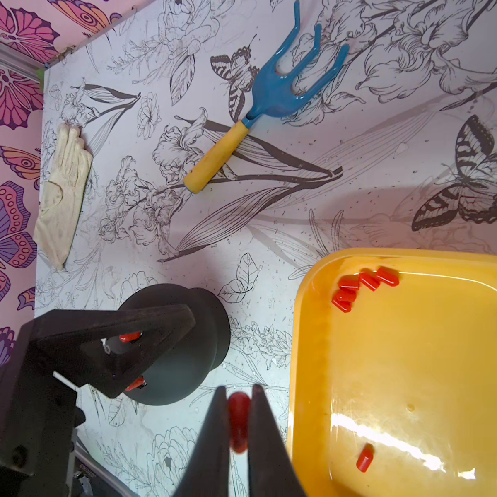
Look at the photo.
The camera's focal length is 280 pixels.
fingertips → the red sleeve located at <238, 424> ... 13 mm
